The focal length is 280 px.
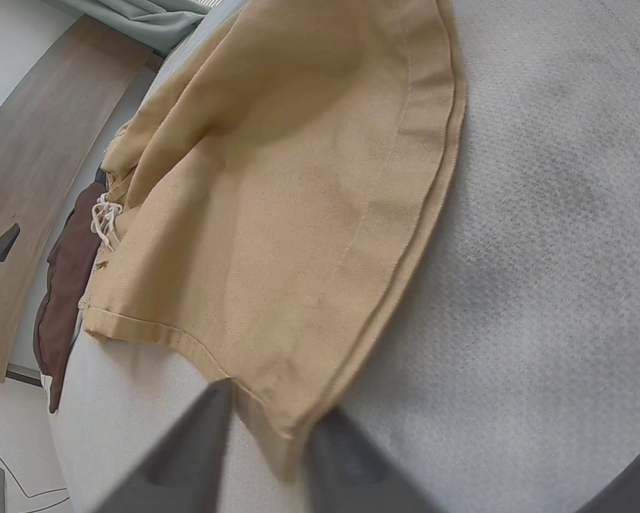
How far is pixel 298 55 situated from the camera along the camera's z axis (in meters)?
0.146

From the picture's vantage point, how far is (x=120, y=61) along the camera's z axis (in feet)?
2.781

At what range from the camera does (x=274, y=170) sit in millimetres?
162

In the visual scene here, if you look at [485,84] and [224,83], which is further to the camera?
[224,83]

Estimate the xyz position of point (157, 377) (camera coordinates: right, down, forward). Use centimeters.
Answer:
(-9.6, 7.6, 14.8)

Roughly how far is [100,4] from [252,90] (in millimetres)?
1293

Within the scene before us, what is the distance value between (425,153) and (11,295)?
1.056 metres

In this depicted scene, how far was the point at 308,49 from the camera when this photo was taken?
0.143 m

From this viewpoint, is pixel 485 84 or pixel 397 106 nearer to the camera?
pixel 485 84

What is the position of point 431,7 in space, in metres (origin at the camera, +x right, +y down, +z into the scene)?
(0.047, -0.090, 0.082)

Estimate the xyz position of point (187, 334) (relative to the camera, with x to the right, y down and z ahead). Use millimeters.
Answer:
(-79, 50, 158)

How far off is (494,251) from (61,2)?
1.589m

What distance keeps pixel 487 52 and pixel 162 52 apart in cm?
142.6

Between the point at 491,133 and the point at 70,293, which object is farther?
the point at 70,293

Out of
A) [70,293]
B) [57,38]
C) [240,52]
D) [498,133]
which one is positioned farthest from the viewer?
[57,38]

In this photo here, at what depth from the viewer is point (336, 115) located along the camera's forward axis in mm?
145

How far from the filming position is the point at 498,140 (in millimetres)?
71

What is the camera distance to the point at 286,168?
0.510 feet

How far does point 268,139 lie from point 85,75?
3.991 ft

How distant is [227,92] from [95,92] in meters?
1.135

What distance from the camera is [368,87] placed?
135mm

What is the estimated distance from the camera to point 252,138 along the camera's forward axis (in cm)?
18.2

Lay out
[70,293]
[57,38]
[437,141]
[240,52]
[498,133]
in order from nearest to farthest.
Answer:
[498,133], [437,141], [240,52], [70,293], [57,38]
